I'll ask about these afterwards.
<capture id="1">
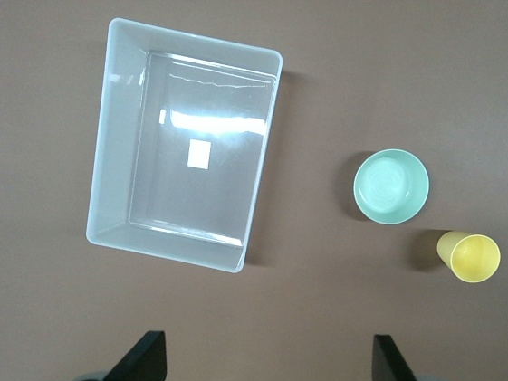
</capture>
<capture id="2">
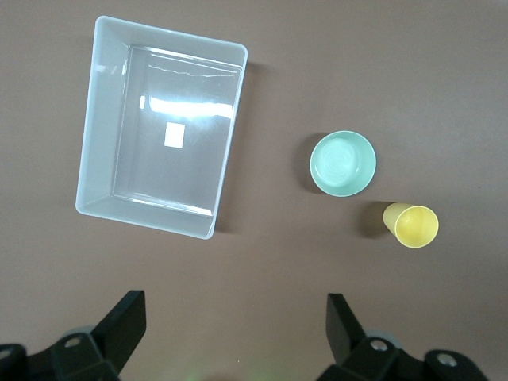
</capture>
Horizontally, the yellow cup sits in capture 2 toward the right.
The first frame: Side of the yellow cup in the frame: right.
